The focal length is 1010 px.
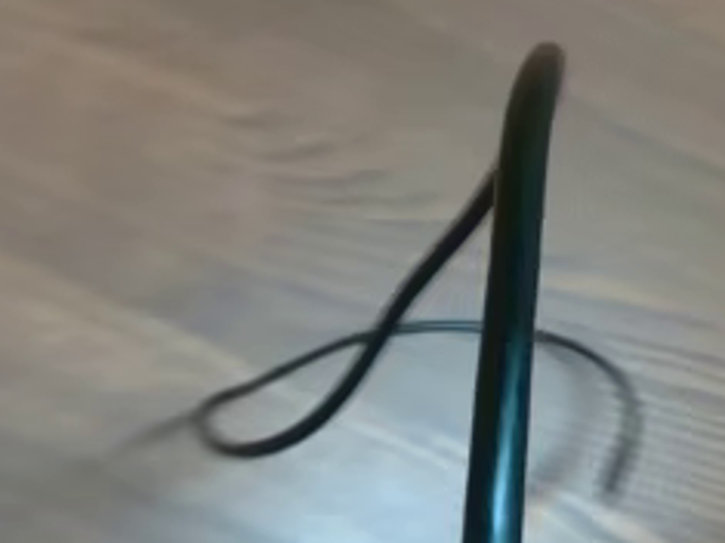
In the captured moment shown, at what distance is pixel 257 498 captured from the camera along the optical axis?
18.23 inches

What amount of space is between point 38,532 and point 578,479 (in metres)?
0.25

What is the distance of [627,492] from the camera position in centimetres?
49.3

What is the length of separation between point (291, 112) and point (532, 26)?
0.15m

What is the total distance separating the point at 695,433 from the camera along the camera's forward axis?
0.51m

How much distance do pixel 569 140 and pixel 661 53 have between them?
87mm

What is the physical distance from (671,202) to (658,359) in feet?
0.30

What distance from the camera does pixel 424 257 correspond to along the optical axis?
0.51 metres

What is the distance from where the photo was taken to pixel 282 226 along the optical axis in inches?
19.94

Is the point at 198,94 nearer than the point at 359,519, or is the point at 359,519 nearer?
the point at 359,519

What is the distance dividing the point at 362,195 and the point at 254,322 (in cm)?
8.6

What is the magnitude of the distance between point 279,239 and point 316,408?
0.09 metres

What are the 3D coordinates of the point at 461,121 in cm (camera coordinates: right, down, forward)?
(5.4, -7.9, 54.2)

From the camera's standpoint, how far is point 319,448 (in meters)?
0.47

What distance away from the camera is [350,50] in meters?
0.54

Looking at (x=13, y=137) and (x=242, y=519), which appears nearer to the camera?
(x=242, y=519)

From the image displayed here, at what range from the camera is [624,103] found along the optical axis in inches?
22.20

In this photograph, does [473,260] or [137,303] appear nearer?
[137,303]

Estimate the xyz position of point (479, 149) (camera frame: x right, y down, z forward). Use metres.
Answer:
(0.064, -0.064, 0.539)

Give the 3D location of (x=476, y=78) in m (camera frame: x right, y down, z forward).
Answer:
(0.063, -0.103, 0.552)

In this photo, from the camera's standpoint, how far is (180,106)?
0.52m
